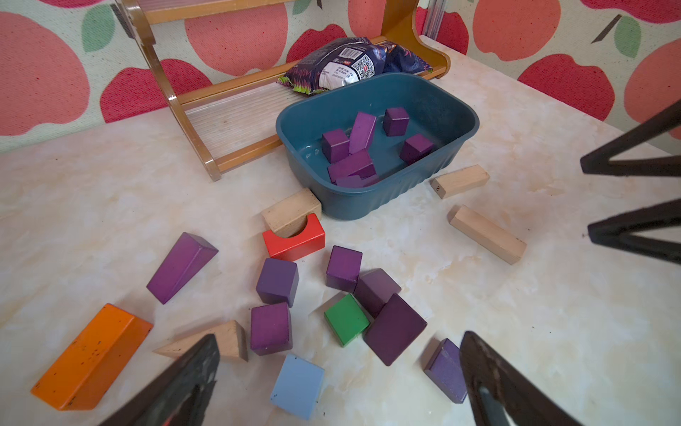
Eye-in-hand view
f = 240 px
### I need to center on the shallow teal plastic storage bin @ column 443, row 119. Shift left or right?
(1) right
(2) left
1

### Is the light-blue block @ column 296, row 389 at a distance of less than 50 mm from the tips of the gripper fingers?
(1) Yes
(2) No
2

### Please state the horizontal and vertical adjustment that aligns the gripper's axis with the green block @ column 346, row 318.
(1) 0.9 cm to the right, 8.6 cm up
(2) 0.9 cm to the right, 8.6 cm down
2

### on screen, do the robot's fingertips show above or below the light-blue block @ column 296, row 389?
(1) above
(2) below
1

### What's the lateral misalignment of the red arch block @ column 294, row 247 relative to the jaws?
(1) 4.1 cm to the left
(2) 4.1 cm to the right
1

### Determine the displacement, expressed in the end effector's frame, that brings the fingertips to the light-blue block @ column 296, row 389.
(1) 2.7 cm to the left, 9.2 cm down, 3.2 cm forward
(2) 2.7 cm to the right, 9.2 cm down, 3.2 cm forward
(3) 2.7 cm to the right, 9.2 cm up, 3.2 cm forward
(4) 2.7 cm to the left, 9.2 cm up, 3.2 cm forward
1

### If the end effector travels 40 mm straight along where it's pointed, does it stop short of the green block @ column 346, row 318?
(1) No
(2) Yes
2

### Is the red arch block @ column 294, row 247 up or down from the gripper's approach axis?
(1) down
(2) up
1

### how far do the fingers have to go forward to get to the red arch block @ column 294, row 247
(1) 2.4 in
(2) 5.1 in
2

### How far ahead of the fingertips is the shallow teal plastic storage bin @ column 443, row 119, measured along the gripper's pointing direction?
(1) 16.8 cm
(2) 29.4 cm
2

